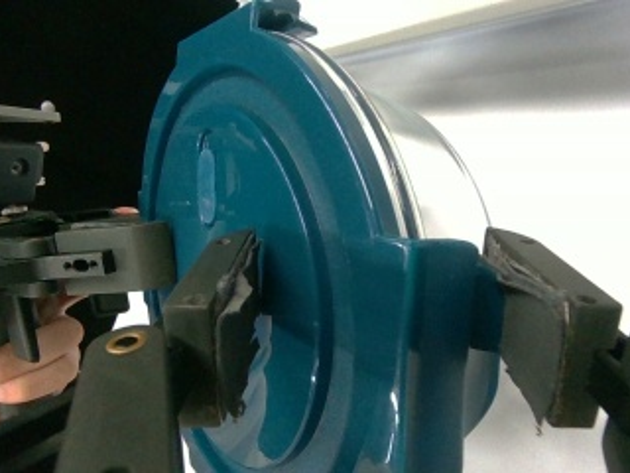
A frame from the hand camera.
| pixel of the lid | column 252, row 198 |
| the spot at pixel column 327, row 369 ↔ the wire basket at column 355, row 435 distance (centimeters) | Not found |
